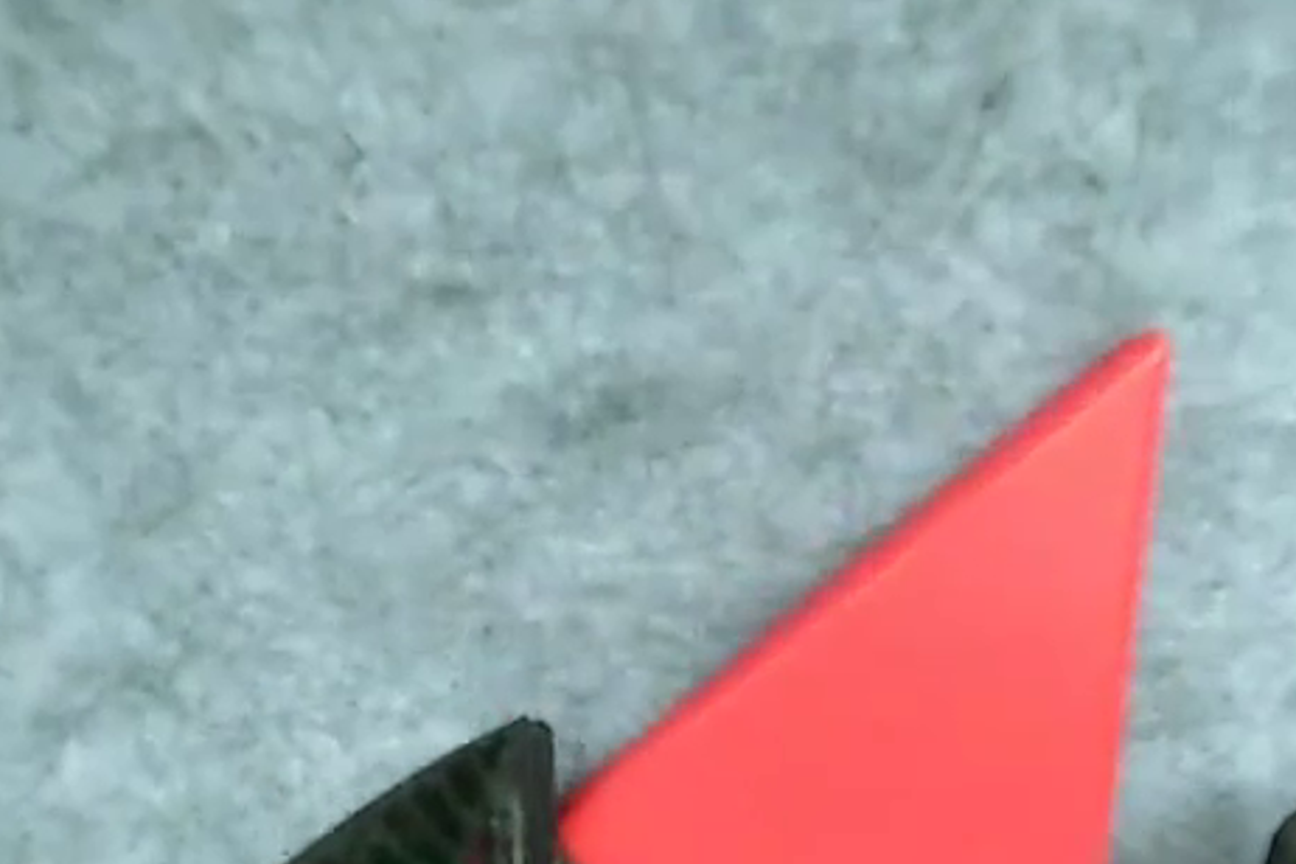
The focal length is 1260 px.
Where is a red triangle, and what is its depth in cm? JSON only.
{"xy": [856, 840], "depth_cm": 11.6}
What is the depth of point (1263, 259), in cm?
10.7
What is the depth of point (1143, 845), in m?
0.125
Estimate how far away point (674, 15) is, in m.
0.102
